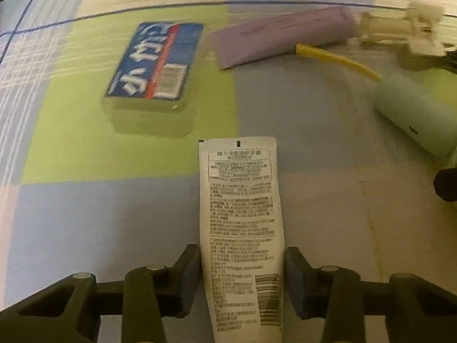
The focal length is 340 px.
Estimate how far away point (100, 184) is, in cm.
19.2
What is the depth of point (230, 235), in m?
0.157
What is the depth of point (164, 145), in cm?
20.7
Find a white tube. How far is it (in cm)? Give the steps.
Position in the image: (240, 219)
Edges: (199, 242), (284, 240)
Size in pixels = sqrt((284 - 199)^2 + (242 - 240)^2) = 85 px
Physical size ≈ 4.0 cm
Distance from the camera = focal length * physical size / size in pixels = 340 * 4.0 / 85 = 16.0 cm
